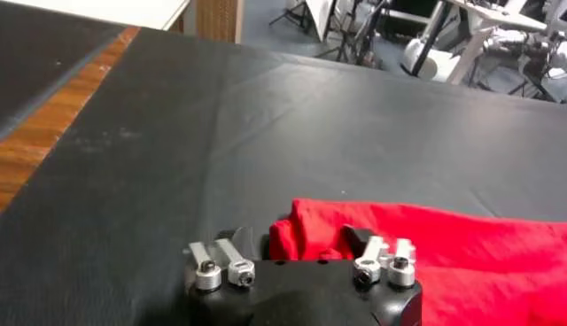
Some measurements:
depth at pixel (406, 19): 346 cm
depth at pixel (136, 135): 28 cm
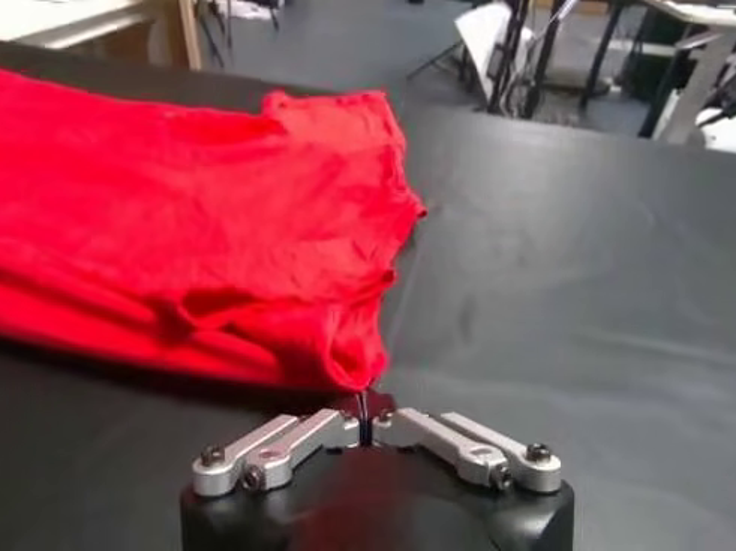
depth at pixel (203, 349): 24 cm
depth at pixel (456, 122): 56 cm
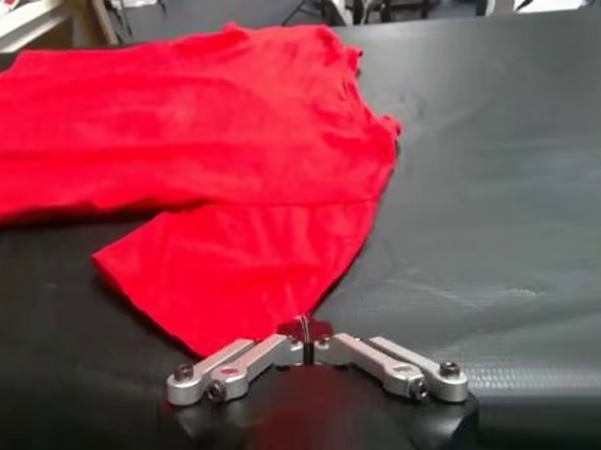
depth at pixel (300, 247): 28 cm
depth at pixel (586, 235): 29 cm
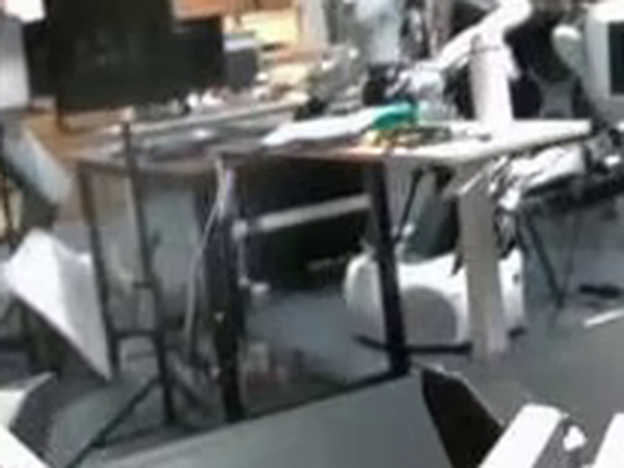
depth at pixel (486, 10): 295 cm
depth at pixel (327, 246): 429 cm
